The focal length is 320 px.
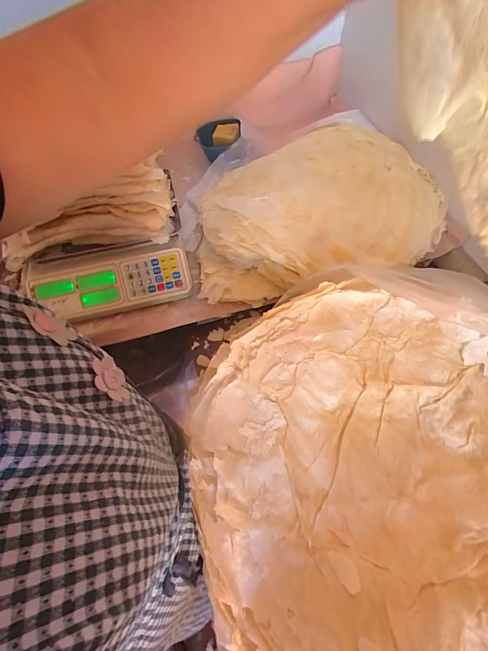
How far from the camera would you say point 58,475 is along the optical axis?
0.180 m

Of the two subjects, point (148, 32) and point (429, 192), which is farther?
point (429, 192)

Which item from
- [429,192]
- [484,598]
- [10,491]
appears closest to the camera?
[10,491]

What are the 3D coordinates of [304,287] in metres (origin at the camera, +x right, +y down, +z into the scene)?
(0.115, -0.071, 0.606)

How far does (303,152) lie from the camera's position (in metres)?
0.853

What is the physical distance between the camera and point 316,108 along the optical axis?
105.6 centimetres

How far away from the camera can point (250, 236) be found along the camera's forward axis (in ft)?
2.183

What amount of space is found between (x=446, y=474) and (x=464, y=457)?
3.7cm

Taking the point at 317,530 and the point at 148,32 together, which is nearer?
the point at 148,32

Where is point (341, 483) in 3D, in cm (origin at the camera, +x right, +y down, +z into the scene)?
(13.8, 22.4, 45.7)

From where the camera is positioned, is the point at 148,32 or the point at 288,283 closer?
the point at 148,32

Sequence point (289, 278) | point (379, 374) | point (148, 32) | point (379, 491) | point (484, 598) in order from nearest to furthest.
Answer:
point (148, 32), point (484, 598), point (379, 491), point (379, 374), point (289, 278)

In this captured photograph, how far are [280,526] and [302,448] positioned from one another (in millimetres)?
104

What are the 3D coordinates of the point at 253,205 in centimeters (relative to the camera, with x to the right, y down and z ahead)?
(2.1, -26.9, 72.3)

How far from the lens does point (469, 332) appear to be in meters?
0.518

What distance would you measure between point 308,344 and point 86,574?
0.413 meters

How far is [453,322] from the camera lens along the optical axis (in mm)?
499

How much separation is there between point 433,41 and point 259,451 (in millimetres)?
470

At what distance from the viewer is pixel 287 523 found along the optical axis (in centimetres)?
42.2

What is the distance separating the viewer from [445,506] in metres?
0.430

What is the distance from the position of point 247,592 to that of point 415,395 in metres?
0.356

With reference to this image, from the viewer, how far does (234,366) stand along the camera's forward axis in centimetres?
50.7

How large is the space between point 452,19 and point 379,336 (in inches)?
15.67
